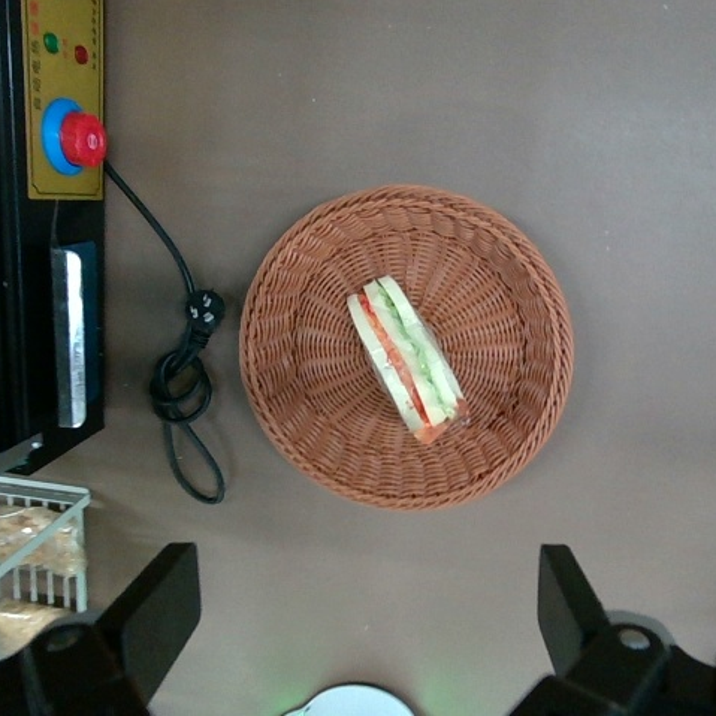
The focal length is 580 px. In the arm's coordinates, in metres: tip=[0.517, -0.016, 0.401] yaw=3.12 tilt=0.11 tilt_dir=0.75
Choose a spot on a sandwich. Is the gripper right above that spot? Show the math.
Sandwich: pixel (402, 360)
Going straight down, the gripper lands at: (429, 335)
Error right in the image ≈ -0.022 m
Error up in the image ≈ -0.018 m
Image right, in the arm's axes = (cos(yaw), sin(yaw)) = (cos(3.12), sin(3.12)) = (-1.000, 0.022)
Image up, in the arm's axes = (-sin(yaw), cos(yaw)) = (-0.022, -1.000)
Move = error right * image right + error up * image up = -0.022 * (-1.000, 0.022) + (-0.018) * (-0.022, -1.000) = (0.022, 0.018) m
Goal = tip + move = (0.517, -0.016) + (0.022, 0.018) = (0.539, 0.002) m
Distance to move = sqrt(0.022^2 + 0.018^2) = 0.028 m
Lined up (within 0.02 m)? 0.028 >= 0.02, so no
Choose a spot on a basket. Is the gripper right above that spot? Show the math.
Basket: pixel (310, 372)
Going straight down, the gripper lands at: (429, 335)
Error right in the image ≈ -0.120 m
Error up in the image ≈ -0.051 m
Image right, in the arm's axes = (cos(yaw), sin(yaw)) = (cos(3.12), sin(3.12)) = (-1.000, 0.022)
Image up, in the arm's axes = (-sin(yaw), cos(yaw)) = (-0.022, -1.000)
Move = error right * image right + error up * image up = -0.120 * (-1.000, 0.022) + (-0.051) * (-0.022, -1.000) = (0.121, 0.048) m
Goal = tip + move = (0.517, -0.016) + (0.121, 0.048) = (0.638, 0.032) m
Distance to move = sqrt(0.121^2 + 0.048^2) = 0.130 m
Lined up (within 0.02 m)? 0.130 >= 0.02, so no
